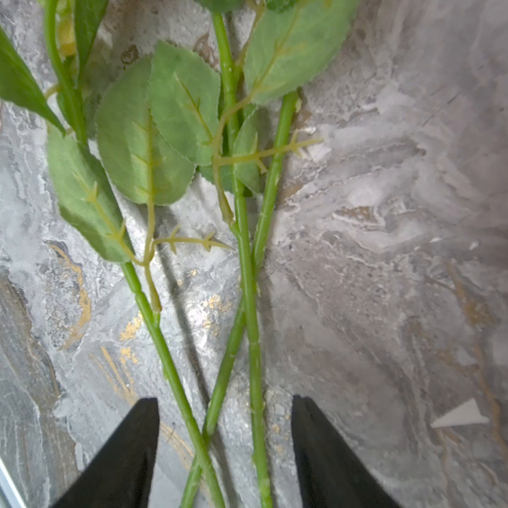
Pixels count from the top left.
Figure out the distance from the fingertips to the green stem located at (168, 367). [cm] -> 3.6 centimeters
